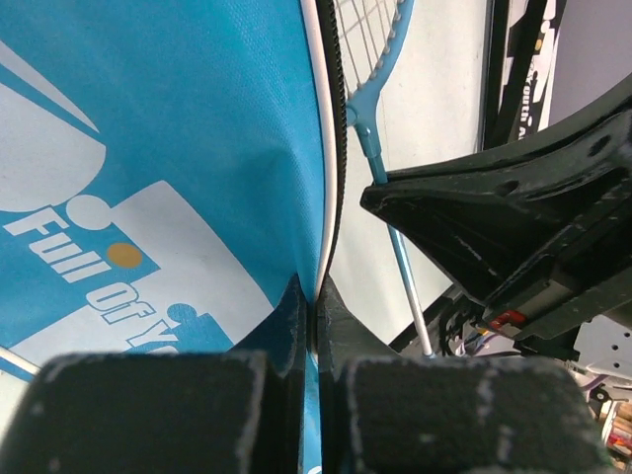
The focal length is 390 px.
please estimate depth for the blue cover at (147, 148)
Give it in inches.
7 in
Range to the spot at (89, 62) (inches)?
6 in
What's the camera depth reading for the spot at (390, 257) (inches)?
16 in
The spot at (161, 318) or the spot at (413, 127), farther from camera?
the spot at (413, 127)
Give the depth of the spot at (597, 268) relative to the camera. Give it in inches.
5 in
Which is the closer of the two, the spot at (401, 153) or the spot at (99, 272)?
the spot at (99, 272)
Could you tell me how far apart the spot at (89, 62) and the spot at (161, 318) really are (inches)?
5 in
